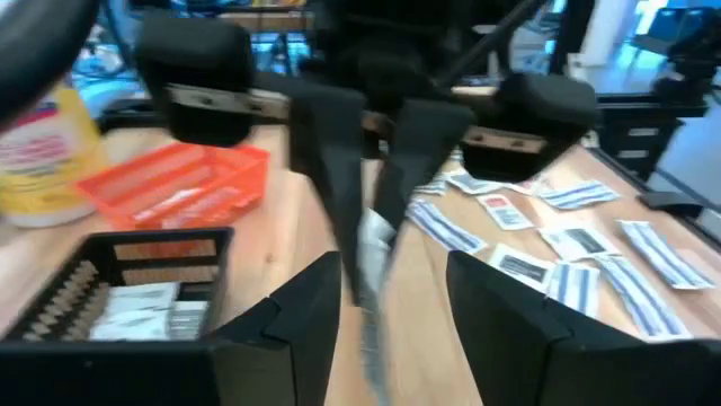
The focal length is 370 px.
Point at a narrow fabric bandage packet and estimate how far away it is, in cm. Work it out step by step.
Pixel: (684, 277)
Endpoints: (623, 221), (698, 289)
Span in the image = sqrt((698 - 623)^2 + (289 - 221)^2) = 101 px
Actual span ≈ 8.9 cm
Distance = focal length * actual span / span in the image = 370 * 8.9 / 101 = 32.6 cm
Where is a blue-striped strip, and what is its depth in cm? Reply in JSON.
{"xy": [626, 271], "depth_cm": 32.0}
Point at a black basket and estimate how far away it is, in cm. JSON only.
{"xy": [176, 255], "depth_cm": 29.0}
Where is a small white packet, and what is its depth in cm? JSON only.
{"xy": [530, 270], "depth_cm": 32.3}
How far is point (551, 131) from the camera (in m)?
0.162
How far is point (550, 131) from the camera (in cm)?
16.2
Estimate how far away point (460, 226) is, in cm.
37.9
